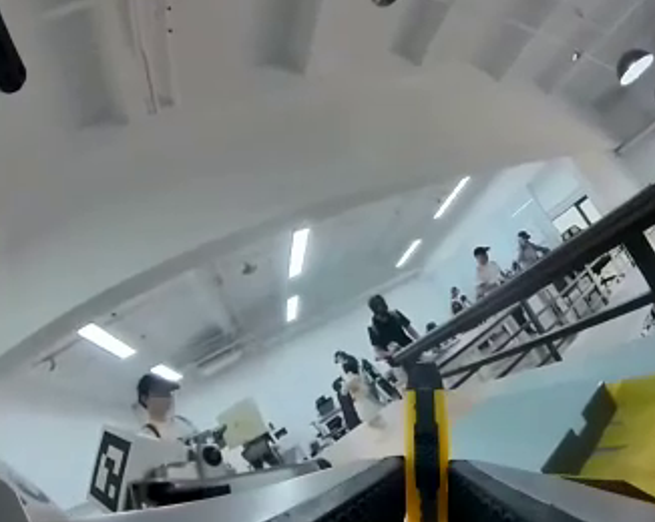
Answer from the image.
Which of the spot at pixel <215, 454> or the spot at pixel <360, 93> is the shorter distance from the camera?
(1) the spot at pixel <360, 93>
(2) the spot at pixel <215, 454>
2
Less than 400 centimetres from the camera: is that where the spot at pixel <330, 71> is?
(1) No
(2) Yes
2
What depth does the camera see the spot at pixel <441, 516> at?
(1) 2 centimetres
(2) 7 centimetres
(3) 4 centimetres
2
